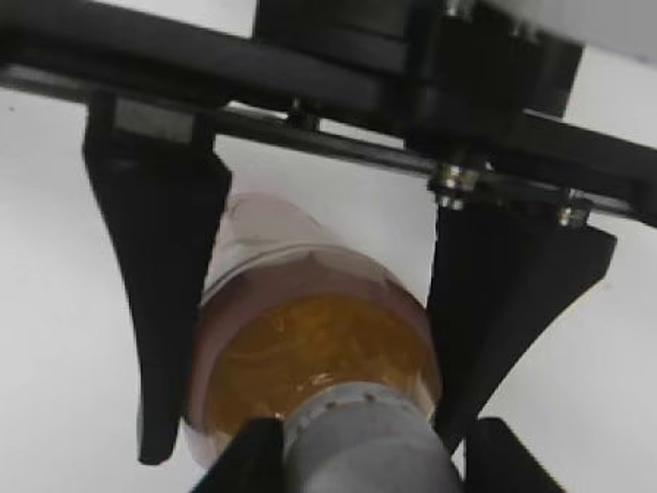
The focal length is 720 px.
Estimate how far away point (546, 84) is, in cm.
13.1
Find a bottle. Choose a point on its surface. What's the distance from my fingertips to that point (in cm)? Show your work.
Where the fingertips would meet: at (376, 475), depth ≈ 12.1 cm
Bottle: at (313, 341), depth ≈ 14.3 cm
Forward = object depth − fingertip depth = 14.3 − 12.1 = 2.2 cm
Right of the fingertips ≈ -1.3 cm
Down from the fingertips ≈ -2.2 cm
Distance = √(forward² + right² + down²) = √(2.2² + (-1.3)² + (-2.2)²) = 3.4 cm
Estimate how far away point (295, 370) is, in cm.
14.0
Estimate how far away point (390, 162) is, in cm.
15.5
